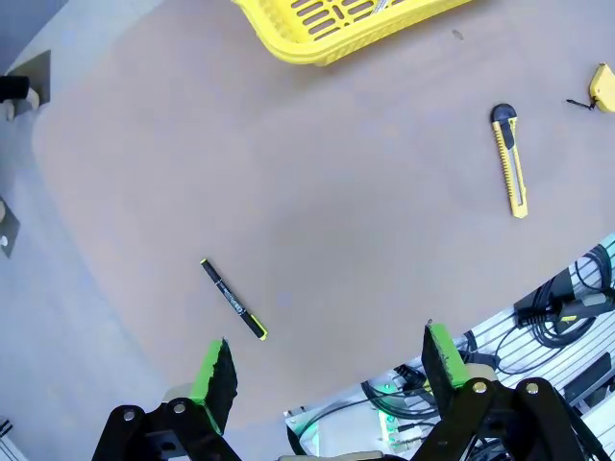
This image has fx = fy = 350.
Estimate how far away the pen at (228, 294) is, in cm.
46.0
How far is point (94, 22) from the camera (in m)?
0.375
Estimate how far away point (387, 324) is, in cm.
44.1
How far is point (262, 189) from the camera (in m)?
0.412
